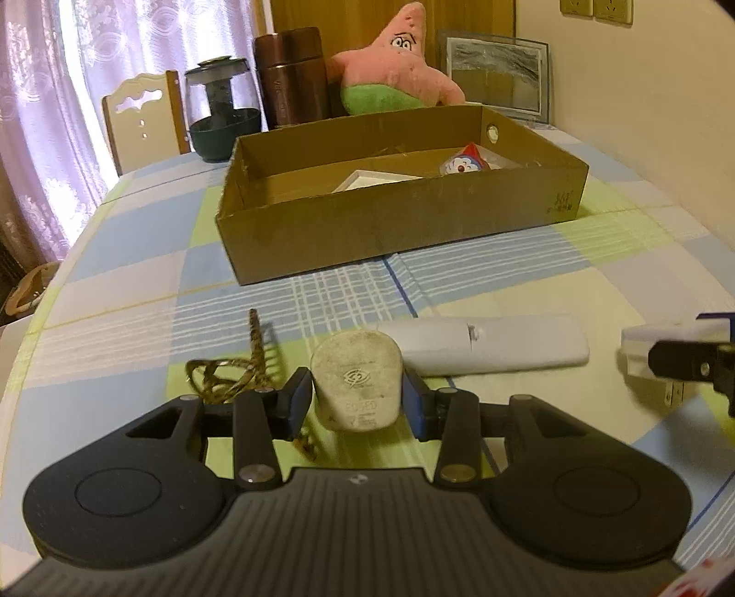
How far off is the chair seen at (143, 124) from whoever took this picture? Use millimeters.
I'd estimate 937mm.
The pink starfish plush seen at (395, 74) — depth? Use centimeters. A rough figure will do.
Estimated at 44cm.
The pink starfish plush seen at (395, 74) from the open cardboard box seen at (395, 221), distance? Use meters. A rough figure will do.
I get 0.33m.
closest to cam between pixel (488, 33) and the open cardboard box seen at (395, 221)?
The open cardboard box seen at (395, 221) is closer.
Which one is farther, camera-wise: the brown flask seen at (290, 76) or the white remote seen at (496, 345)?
The more distant is the brown flask.
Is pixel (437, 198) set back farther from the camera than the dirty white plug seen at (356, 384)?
Yes.
